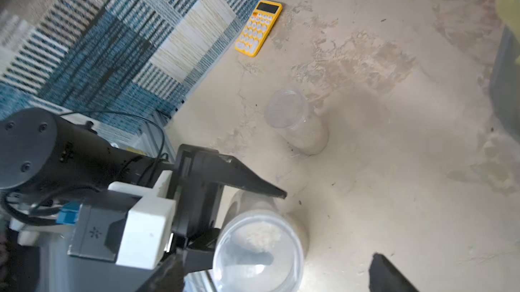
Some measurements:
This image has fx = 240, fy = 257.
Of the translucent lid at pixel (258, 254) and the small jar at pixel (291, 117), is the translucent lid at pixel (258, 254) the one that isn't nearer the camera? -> no
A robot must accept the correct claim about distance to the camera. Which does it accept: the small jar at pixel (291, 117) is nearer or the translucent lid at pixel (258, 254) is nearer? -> the translucent lid is nearer
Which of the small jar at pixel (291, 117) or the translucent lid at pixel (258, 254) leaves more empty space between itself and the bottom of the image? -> the small jar
